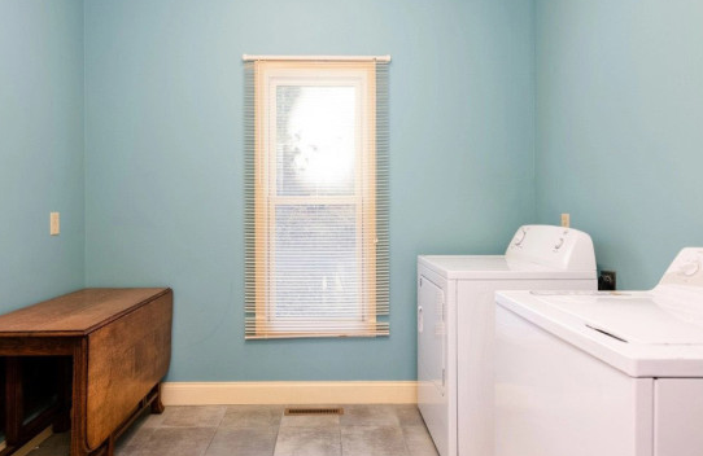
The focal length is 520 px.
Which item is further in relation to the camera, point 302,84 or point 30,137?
point 302,84

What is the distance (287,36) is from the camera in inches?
118

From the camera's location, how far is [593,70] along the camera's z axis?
241cm

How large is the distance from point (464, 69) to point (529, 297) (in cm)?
200

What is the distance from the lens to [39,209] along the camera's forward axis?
247 centimetres

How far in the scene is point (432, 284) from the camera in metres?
2.52

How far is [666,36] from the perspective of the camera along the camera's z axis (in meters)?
1.89

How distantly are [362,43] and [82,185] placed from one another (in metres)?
1.81

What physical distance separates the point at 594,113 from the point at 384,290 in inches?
56.0

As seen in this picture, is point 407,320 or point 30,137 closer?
point 30,137

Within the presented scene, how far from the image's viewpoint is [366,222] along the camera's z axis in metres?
3.02

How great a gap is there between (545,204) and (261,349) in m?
1.82

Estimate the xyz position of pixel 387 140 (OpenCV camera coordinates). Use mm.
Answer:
(204, -508, 3043)

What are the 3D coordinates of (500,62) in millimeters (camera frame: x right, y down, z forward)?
(865, -966, 3091)

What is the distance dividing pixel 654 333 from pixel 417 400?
2.16 metres

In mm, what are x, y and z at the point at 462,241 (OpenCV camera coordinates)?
(648, 82, 3079)

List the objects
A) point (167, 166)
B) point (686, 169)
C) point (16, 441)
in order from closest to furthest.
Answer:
point (686, 169) → point (16, 441) → point (167, 166)

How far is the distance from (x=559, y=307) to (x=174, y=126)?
2.42 m

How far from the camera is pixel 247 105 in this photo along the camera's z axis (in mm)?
2987

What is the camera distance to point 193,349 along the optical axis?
299 cm

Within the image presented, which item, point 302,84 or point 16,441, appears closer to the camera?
point 16,441

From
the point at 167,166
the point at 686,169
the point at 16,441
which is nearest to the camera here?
the point at 686,169

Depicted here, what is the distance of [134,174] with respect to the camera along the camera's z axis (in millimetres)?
2969
